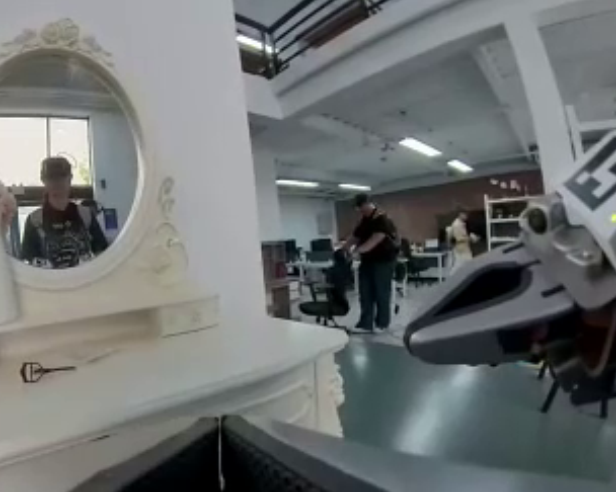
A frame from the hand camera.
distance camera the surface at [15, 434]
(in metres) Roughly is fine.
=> 0.20m
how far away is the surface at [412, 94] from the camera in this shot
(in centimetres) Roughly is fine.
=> 381cm
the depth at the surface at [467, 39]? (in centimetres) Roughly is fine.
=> 224cm
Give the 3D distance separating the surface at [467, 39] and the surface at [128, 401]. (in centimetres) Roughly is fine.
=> 310cm
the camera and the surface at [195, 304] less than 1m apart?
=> Yes
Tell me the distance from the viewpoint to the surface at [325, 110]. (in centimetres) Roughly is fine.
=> 377cm
